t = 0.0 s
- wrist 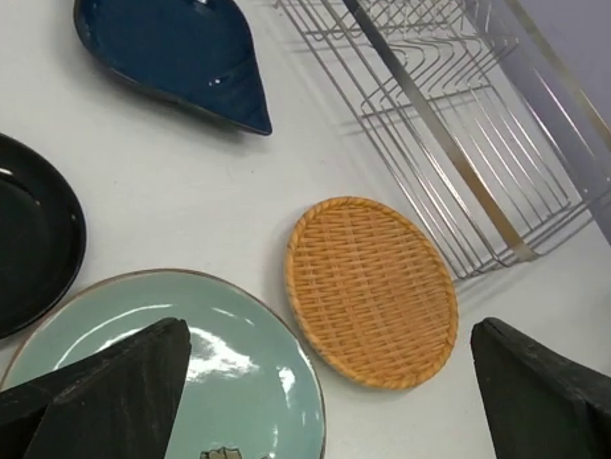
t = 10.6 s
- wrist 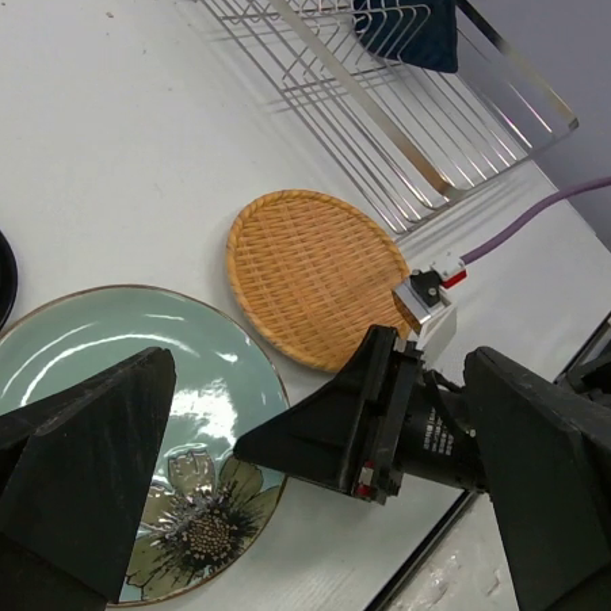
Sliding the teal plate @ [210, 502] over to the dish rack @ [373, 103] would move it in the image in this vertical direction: up.
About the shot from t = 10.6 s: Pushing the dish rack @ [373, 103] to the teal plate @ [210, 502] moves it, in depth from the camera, closer
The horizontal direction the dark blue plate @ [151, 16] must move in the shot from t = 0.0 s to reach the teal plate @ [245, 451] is right.
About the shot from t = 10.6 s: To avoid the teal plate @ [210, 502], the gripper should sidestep right.
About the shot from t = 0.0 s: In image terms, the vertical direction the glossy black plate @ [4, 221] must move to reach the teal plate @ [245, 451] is down.
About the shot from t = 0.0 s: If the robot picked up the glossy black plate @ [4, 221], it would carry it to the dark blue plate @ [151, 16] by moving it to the right in the frame.
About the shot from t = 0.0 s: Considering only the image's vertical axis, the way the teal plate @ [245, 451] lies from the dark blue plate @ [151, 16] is down.
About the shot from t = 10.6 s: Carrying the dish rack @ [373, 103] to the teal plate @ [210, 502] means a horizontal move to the left in the frame.
